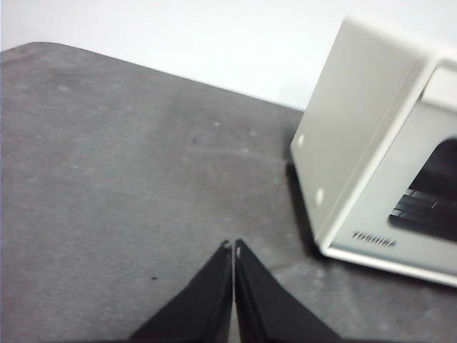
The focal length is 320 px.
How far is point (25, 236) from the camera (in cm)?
24.7
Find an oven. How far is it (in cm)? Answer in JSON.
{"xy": [371, 150], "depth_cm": 24.4}
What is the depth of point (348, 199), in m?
0.261
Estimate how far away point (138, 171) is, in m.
0.357
